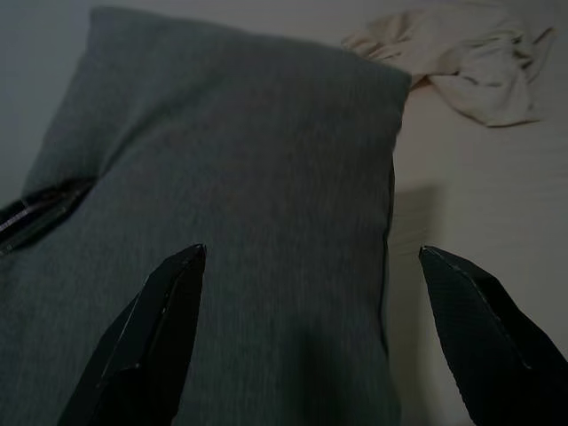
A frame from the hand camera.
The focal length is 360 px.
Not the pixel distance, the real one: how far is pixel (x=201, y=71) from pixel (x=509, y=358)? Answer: I get 9.0 inches.
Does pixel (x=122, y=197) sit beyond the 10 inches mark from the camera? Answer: No
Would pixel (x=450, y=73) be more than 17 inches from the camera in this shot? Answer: Yes
